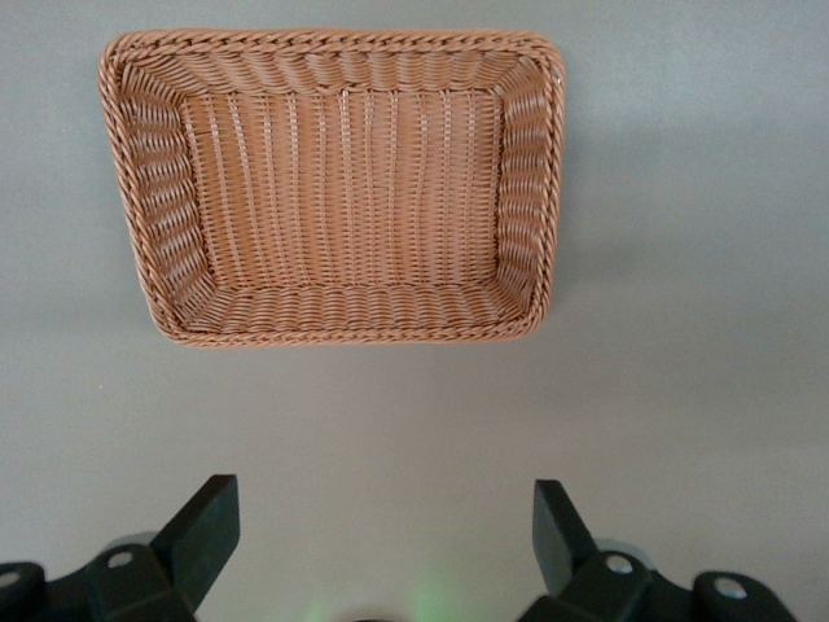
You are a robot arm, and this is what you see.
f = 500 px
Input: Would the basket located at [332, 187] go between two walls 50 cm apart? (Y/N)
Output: Y
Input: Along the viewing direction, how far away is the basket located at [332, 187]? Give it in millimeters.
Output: 449 mm
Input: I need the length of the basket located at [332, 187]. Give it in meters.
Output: 0.342 m
